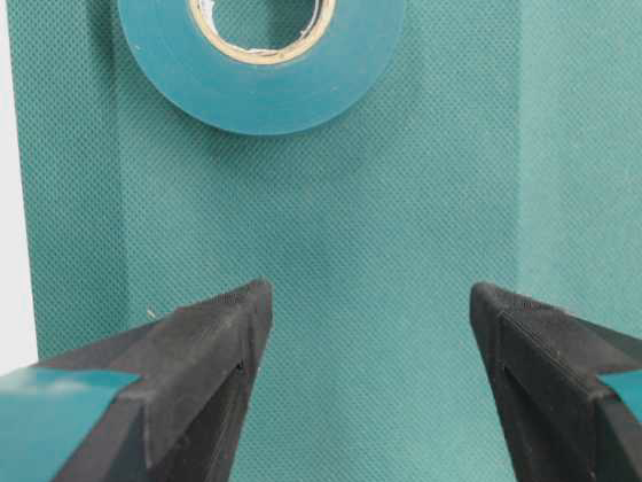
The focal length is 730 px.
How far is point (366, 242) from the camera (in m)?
0.203
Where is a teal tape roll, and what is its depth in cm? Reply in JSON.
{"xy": [287, 91], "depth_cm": 18.0}
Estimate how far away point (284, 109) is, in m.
0.180
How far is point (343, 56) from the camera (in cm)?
18.0
